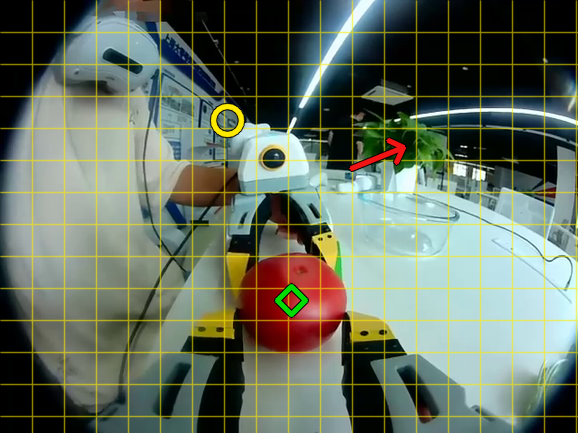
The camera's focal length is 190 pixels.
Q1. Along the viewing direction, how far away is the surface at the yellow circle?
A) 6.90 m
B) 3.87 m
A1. B)

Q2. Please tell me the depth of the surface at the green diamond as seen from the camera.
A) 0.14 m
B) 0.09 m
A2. B)

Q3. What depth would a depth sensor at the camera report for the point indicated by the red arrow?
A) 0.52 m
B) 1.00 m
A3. A)

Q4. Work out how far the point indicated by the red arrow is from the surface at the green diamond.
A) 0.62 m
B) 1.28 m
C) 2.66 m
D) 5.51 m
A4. A)

